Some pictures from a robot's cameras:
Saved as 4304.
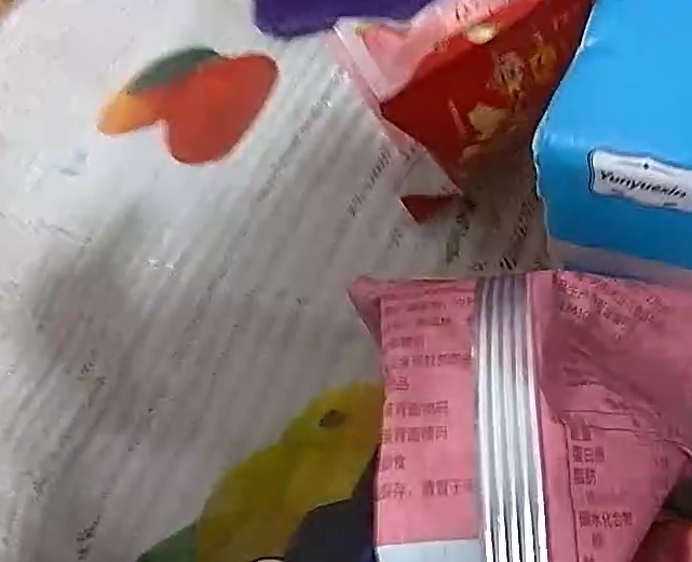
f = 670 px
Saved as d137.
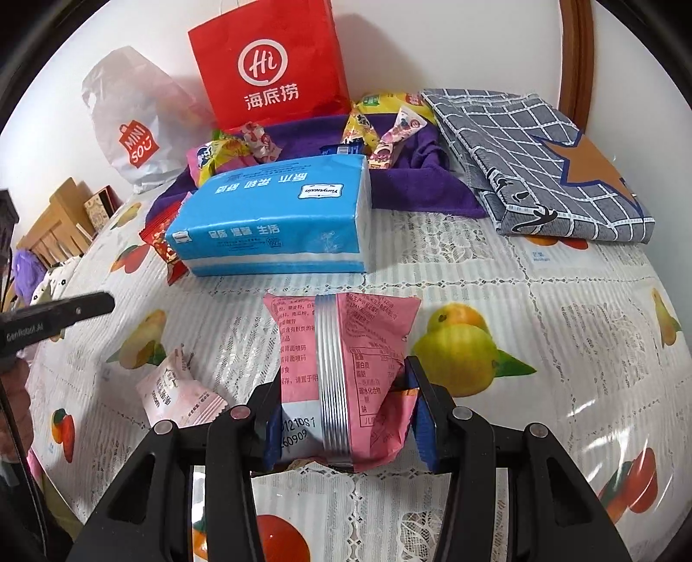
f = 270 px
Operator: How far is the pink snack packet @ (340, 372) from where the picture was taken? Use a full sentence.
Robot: The picture puts the pink snack packet @ (340, 372) at a depth of 86mm.
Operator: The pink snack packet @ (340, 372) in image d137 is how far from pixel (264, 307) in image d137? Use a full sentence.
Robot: As the crow flies, pixel (264, 307) in image d137 to the pink snack packet @ (340, 372) in image d137 is 114mm.
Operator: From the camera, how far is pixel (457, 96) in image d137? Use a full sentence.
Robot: The depth of pixel (457, 96) in image d137 is 323mm.
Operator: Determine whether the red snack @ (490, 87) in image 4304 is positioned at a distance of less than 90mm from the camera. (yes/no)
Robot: no
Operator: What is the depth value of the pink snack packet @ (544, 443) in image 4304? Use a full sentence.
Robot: The pink snack packet @ (544, 443) in image 4304 appears at a camera distance of 86mm.
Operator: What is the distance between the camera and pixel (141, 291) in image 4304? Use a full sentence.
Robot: The distance between the camera and pixel (141, 291) in image 4304 comes out to 196mm.
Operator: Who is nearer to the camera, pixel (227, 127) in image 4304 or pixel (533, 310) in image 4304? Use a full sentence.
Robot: Between pixel (533, 310) in image 4304 and pixel (227, 127) in image 4304, the nearer to the camera turns out to be pixel (533, 310) in image 4304.
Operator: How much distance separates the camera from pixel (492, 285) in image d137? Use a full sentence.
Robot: The estimated depth of pixel (492, 285) in image d137 from the camera is 170mm.
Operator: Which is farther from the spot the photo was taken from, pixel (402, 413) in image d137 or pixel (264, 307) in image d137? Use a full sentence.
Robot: Comparing pixel (402, 413) in image d137 with pixel (264, 307) in image d137, the object at greater depth is pixel (264, 307) in image d137.
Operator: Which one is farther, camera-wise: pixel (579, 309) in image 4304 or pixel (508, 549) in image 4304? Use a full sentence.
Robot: Checking pixel (579, 309) in image 4304 against pixel (508, 549) in image 4304, the farther from the camera turns out to be pixel (579, 309) in image 4304.
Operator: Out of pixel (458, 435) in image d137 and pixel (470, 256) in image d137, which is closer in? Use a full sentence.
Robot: Of pixel (458, 435) in image d137 and pixel (470, 256) in image d137, the shallower in depth is pixel (458, 435) in image d137.
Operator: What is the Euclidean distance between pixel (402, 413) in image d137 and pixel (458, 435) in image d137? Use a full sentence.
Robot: Going straight from pixel (402, 413) in image d137 to pixel (458, 435) in image d137 covers 23mm.
